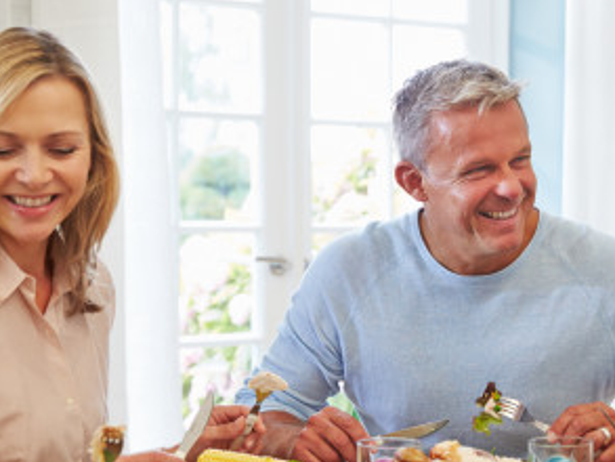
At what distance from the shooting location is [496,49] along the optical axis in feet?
14.0

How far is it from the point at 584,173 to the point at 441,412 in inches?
80.1

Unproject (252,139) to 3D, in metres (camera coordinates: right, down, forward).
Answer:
(-0.17, -0.28, 3.79)

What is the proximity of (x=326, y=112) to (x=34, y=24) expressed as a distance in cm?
119

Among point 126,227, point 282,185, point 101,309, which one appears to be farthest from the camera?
point 282,185

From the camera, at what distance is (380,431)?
7.45 ft

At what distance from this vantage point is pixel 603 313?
2223 millimetres

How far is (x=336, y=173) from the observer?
157 inches

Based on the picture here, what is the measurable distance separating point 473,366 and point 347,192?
185 centimetres

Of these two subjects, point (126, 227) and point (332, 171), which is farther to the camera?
point (332, 171)

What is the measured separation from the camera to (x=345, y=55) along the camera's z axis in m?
3.99

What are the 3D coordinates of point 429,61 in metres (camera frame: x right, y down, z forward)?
(0.42, -0.58, 4.16)

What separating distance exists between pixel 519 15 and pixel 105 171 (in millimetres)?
2551

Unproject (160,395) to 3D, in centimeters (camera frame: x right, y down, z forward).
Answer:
(-38, 43, 319)

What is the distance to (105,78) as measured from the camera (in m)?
3.08

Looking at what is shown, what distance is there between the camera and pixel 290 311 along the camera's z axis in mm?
2381

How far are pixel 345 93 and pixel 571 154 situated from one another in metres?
0.78

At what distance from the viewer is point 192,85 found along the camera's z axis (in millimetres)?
3686

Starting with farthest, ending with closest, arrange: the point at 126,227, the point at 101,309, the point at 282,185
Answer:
the point at 282,185 > the point at 126,227 > the point at 101,309

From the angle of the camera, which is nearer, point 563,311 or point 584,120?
point 563,311

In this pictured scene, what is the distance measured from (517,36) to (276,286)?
1.29 meters

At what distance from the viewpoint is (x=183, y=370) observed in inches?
145
